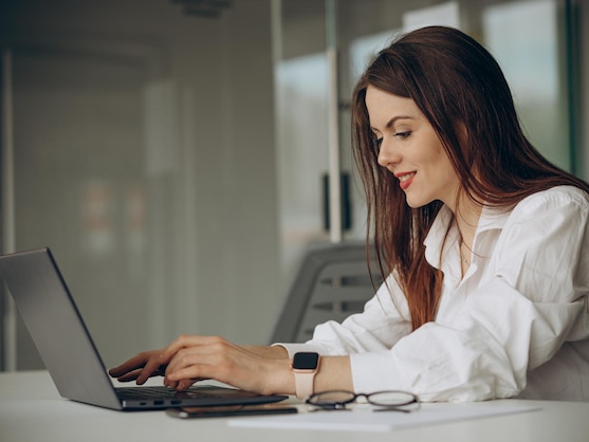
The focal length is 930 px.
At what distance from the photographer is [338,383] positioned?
1259 millimetres

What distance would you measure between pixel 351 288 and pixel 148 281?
5.54 feet

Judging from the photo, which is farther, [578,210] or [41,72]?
[41,72]

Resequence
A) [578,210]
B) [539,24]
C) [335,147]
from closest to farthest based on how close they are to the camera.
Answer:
[578,210], [539,24], [335,147]

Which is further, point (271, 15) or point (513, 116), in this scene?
point (271, 15)

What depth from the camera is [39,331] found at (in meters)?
1.31

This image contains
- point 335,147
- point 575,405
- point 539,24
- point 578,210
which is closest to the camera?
point 575,405

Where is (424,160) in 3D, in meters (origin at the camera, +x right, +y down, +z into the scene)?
(0.22, -0.10, 1.60)

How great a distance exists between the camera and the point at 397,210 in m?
1.84

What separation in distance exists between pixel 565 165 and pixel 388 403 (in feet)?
7.15

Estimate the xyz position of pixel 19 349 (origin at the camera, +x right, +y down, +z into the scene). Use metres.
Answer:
(-1.01, 0.47, 3.45)

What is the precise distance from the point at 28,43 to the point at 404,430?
2925mm

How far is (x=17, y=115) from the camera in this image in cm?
347

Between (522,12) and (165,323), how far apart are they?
5.93ft

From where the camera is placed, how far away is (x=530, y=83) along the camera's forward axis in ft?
10.2

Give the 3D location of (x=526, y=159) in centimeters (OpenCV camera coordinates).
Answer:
(39, -11, 158)

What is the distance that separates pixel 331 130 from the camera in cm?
368

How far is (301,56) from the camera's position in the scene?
388cm

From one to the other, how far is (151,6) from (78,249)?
100 cm

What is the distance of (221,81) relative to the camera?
3843 millimetres

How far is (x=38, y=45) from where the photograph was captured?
11.5 feet

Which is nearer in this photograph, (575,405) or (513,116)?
(575,405)

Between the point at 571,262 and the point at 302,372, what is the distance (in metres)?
0.42
